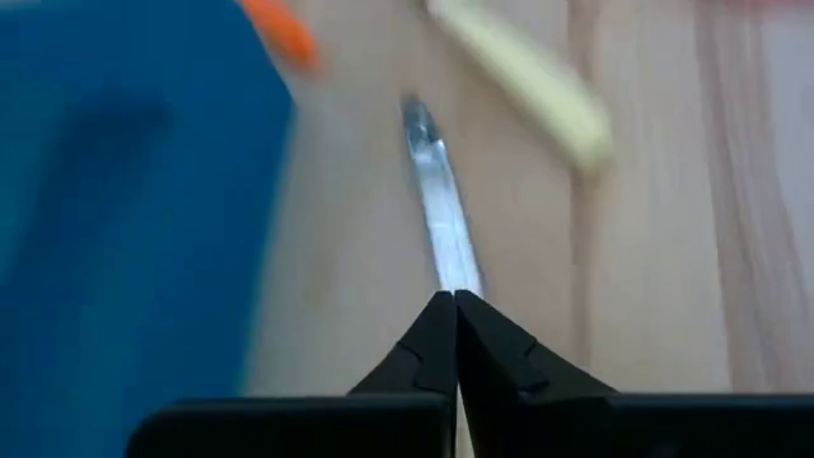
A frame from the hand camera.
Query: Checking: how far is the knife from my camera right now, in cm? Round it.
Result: 17 cm.
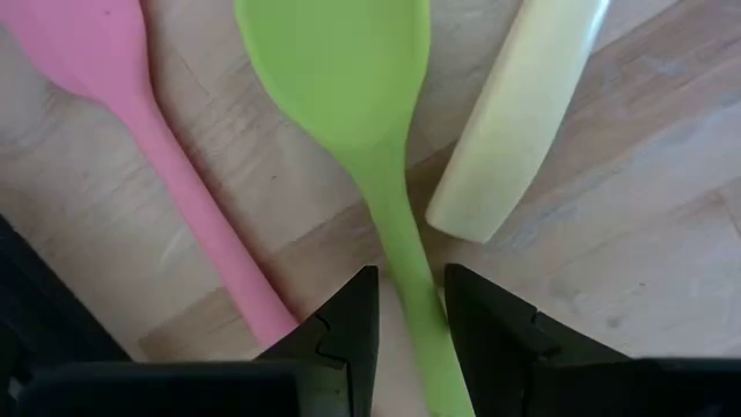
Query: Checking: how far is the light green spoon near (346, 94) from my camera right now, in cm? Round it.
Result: 10 cm.
